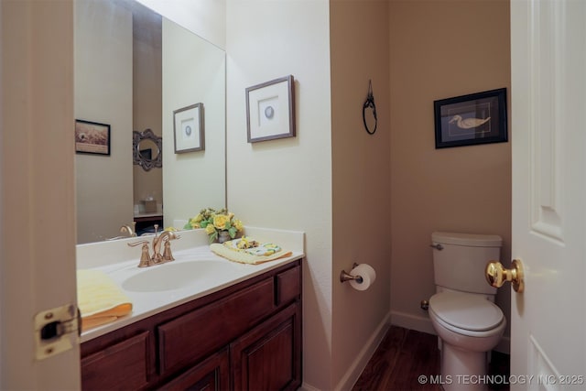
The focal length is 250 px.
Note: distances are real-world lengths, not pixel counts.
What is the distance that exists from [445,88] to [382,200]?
3.23ft

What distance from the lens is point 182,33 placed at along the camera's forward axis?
1524 mm

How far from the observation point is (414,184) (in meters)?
2.08

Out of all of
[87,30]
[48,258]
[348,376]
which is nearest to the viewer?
[48,258]

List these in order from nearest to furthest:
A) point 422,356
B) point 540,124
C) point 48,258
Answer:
point 48,258, point 540,124, point 422,356

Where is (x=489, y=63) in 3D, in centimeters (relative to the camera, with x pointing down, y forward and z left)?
(-93, 179, -138)

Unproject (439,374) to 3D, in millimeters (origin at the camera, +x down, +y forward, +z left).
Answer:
(1100, 1568, -899)

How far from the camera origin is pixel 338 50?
1.34 m

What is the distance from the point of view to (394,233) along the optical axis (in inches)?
85.4

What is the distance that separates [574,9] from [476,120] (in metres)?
1.71

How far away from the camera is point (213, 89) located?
1.68 m

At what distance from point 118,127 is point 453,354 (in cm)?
215

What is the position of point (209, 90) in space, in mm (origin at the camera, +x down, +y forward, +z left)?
(-692, 1674, 551)

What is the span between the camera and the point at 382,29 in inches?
79.3

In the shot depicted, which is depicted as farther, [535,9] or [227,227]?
[227,227]

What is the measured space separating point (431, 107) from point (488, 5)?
73 cm

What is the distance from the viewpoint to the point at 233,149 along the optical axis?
1.68 m

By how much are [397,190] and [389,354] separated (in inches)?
48.3

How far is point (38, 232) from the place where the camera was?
0.34 metres

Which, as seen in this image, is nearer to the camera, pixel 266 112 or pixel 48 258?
pixel 48 258

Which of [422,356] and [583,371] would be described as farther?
[422,356]

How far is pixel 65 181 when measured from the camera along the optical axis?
37cm

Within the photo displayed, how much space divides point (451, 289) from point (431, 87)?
152 centimetres
